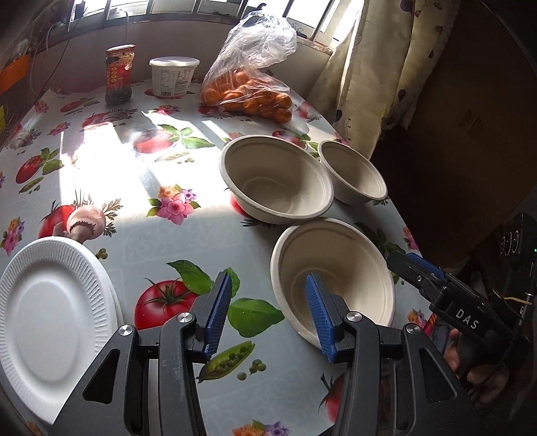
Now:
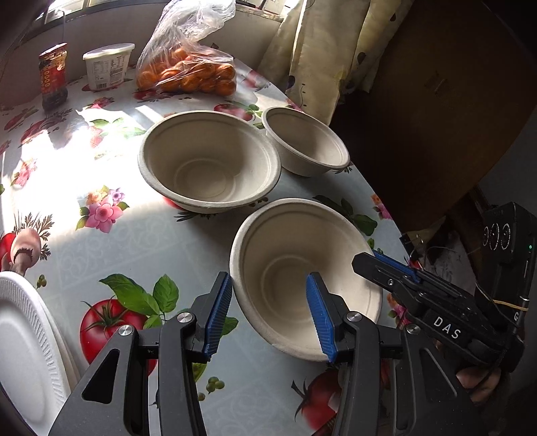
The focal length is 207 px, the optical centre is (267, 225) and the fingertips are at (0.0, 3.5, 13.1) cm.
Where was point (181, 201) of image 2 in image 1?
[260, 208]
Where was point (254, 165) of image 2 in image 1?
[311, 189]
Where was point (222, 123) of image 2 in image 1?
[287, 151]
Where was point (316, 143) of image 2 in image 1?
[361, 176]
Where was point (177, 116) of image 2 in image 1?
[250, 137]
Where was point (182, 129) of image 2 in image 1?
[253, 150]
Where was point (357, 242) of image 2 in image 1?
[378, 262]
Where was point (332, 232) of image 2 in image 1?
[358, 252]
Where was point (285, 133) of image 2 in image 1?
[337, 165]
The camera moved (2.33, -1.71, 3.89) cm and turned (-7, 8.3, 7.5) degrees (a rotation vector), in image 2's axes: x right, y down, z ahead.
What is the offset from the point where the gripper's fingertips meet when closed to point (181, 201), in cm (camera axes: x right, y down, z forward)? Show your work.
Same point in image 1: (260, 208)
Lens distortion: too large to triangulate
Depth by eye ~ 13.3 cm
Right of the camera ~ -5.9 cm
Down from the camera ~ -1.6 cm
From the fingertips = (right, down, depth) - fingertips = (-5.9, -1.6, 13.3) - (0.0, 3.5, 13.1) = (-5.9, -5.1, 0.2) cm
Between the fingers? no
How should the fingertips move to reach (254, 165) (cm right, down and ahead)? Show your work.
Same point in image 1: (311, 189)
Lens distortion: too large to triangulate
Depth by eye ~ 20.9 cm
Right of the camera ~ -1.3 cm
Down from the camera ~ -6.3 cm
From the fingertips = (right, down, depth) - fingertips = (-1.3, -6.3, 20.9) - (0.0, 3.5, 13.1) = (-1.3, -9.8, 7.8) cm
Between the fingers? no
